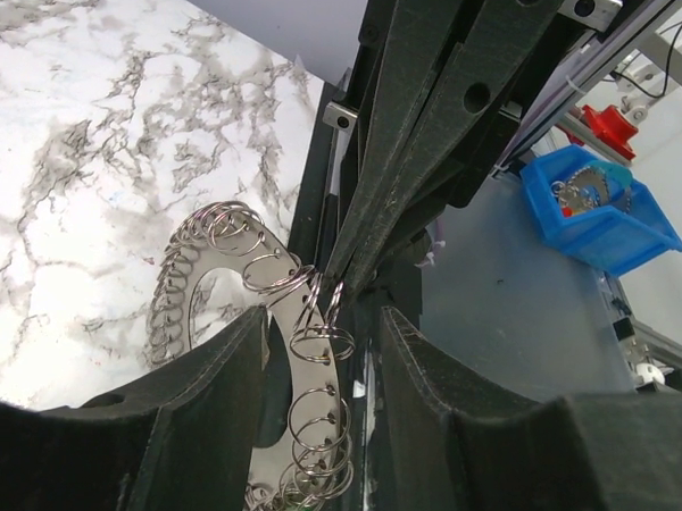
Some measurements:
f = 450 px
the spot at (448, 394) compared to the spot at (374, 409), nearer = The spot at (448, 394)
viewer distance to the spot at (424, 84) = 14.5 centimetres
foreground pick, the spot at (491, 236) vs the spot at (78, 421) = The spot at (78, 421)
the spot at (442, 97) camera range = 14.4 centimetres
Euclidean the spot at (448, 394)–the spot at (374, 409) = 32.1 centimetres
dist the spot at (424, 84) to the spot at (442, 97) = 0.7 centimetres
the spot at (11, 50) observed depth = 39.9 centimetres
